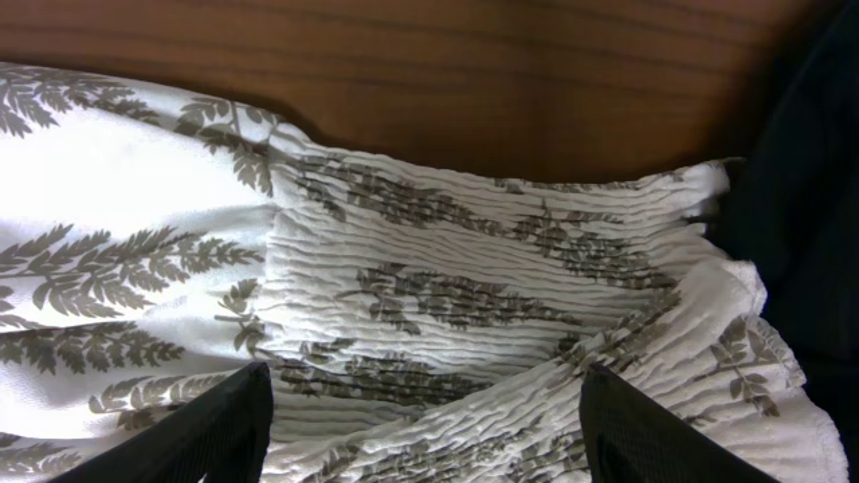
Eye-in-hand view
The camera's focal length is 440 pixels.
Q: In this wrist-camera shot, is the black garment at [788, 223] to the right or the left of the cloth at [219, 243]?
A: right
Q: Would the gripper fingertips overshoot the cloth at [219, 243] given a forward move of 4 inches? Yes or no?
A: yes
